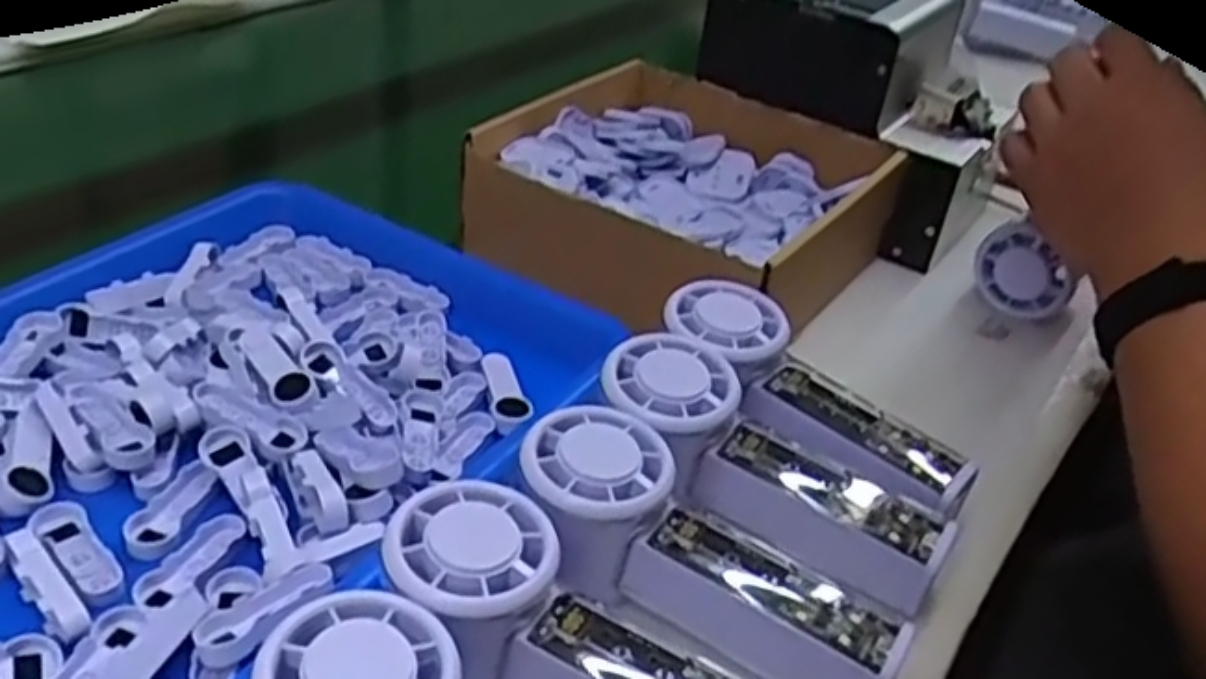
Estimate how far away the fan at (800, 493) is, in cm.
42.3
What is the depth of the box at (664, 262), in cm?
61.9
